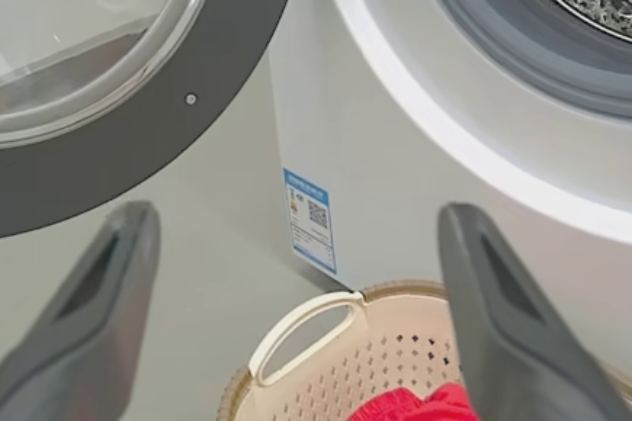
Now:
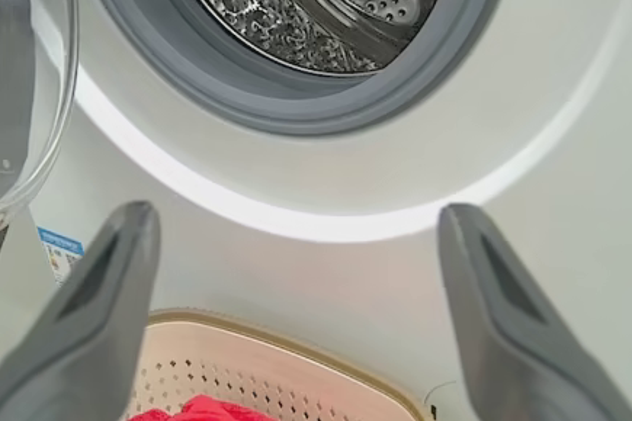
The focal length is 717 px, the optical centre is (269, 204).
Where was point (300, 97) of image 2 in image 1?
[627, 72]
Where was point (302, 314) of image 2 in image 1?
[578, 318]
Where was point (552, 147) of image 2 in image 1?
out of view
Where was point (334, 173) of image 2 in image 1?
out of view
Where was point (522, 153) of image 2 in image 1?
out of view
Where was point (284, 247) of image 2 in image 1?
[576, 241]
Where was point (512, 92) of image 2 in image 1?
out of view
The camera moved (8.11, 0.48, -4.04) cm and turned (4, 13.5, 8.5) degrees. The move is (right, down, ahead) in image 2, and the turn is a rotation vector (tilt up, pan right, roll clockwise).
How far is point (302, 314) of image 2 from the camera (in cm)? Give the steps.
Same point in image 1: (578, 318)
Lens distortion: small
Corrected for the turn = (578, 318) rotated by (-4, -13.5, -8.5) degrees = (412, 328)
Disparity in x = 412 - 302 = 110 px
Pixels from centre = 412 - 269 = 143 px
Depth = (focal length * move right - pixels from centre * move ahead) / disparity = (717 * 8.11 - 143 * (-4.04)) / 110 = (5814.87 - (-577.72)) / 110 = 6392.59 / 110 = 58.1 cm
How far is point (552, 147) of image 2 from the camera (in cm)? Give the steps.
Same point in image 1: out of view, so can't triangulate
Depth by eye: about 39.8 cm
